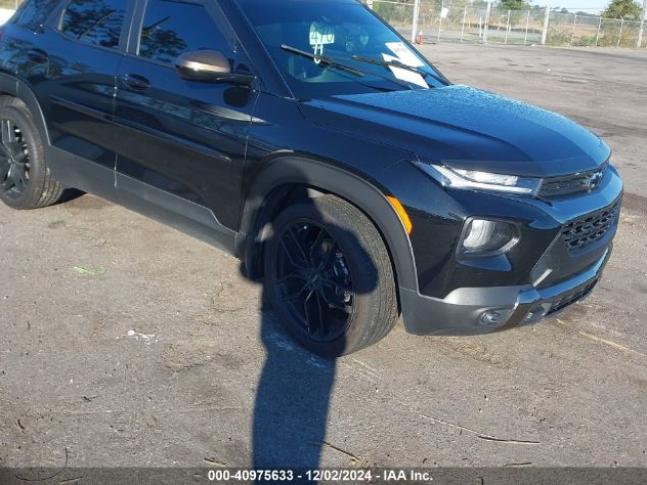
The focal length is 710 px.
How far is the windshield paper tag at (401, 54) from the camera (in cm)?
474.2
